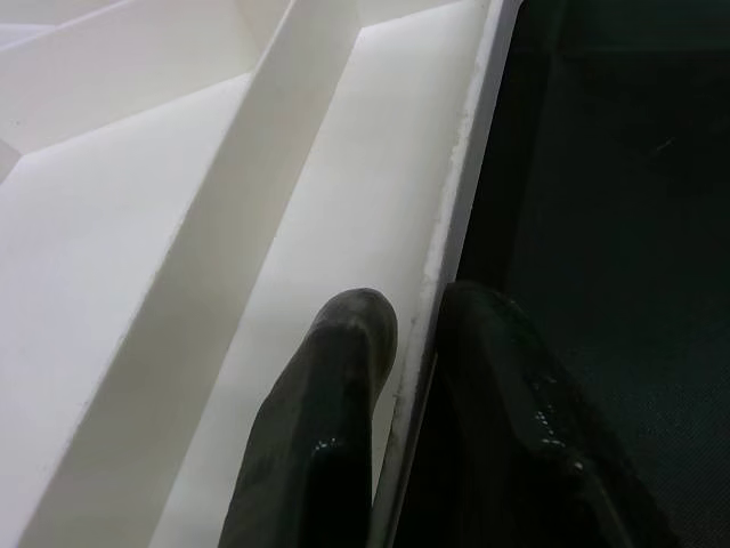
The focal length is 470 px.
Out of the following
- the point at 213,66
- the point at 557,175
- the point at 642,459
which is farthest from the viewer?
the point at 213,66

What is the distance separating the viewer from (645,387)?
10.6cm

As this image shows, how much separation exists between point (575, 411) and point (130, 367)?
10.5 centimetres

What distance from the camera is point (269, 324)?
157 millimetres

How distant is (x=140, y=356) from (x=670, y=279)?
0.451ft

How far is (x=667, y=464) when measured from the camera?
0.320 feet

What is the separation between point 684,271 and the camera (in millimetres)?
116

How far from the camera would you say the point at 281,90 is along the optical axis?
6.70 inches

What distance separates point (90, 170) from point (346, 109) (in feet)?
0.492

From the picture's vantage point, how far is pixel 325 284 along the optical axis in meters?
0.159

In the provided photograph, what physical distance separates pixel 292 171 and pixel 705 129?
0.449 ft

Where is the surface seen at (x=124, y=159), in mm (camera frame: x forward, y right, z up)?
(241, -128, 60)

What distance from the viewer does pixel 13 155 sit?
279 millimetres

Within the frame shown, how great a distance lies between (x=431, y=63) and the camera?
0.195m

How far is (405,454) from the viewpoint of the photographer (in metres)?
0.080

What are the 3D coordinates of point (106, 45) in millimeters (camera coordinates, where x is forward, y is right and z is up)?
(225, -129, 112)

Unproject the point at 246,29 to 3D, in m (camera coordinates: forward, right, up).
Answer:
(0.213, -0.057, 0.113)

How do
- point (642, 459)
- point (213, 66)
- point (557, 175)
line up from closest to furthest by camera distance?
point (642, 459), point (557, 175), point (213, 66)

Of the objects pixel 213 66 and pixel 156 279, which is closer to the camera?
pixel 156 279

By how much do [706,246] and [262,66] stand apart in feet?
0.475

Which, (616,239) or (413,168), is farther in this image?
(413,168)
